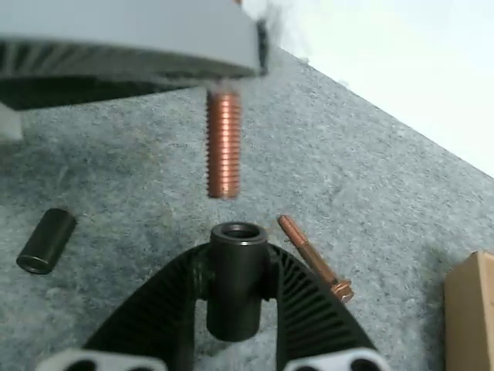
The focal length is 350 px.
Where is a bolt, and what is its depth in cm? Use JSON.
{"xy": [340, 287], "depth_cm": 22.1}
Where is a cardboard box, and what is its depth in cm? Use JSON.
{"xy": [468, 284], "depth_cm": 23.4}
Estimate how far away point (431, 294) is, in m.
0.257
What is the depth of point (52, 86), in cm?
8.9
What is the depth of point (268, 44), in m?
0.085
